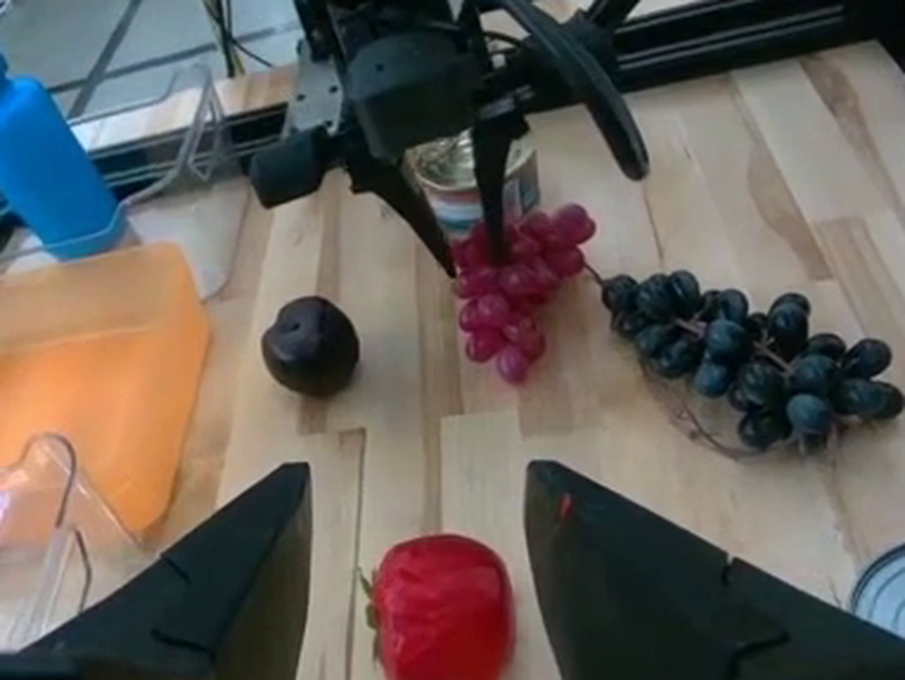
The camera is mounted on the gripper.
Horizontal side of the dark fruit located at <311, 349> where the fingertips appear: right
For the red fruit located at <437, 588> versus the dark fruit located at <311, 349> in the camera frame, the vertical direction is down.
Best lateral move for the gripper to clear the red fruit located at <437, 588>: left.
